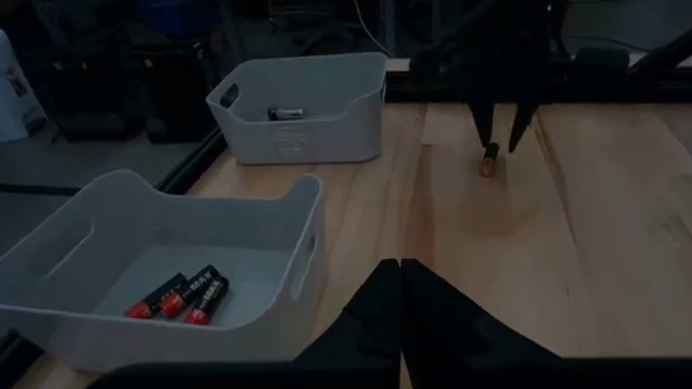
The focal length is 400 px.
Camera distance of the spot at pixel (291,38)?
3.455 meters.
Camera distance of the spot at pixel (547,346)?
0.249 meters.
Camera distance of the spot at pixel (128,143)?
2.480 meters.
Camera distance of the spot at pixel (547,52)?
0.311 meters.
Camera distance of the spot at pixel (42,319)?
0.230 meters.
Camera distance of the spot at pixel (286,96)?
0.549 meters.
